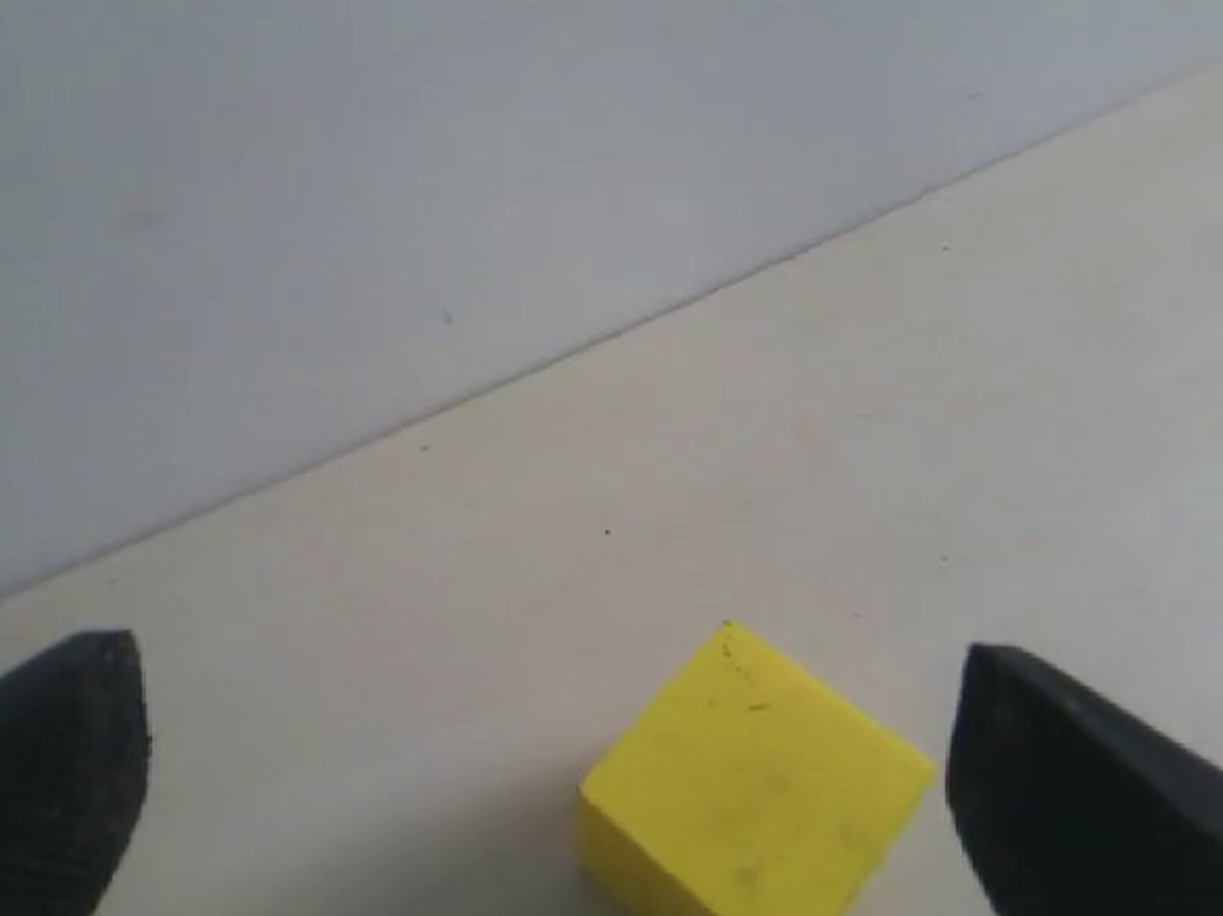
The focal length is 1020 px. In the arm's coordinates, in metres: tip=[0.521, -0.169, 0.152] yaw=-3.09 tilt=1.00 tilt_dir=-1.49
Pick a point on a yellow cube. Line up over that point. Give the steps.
Yellow cube: at (737, 818)
Going straight down, the gripper lands: below the picture
Offset right in the picture ≈ 0.035 m
Offset up in the picture ≈ 0.024 m
Picture right, in the arm's axes = (cos(yaw), sin(yaw)) = (cos(-3.09), sin(-3.09)) = (-0.999, -0.052)
Picture up, in the arm's axes = (-sin(yaw), cos(yaw)) = (0.052, -0.999)
Move = offset right * picture right + offset up * picture up = 0.035 * (-0.999, -0.052) + 0.024 * (0.052, -0.999) = (-0.034, -0.026) m
New position = tip + move = (0.521, -0.169) + (-0.034, -0.026) = (0.487, -0.195) m
Length of the move = sqrt((-0.034)^2 + (-0.026)^2) = 0.043 m
Already lined up (within 0.02 m)? 0.043 >= 0.02, so no
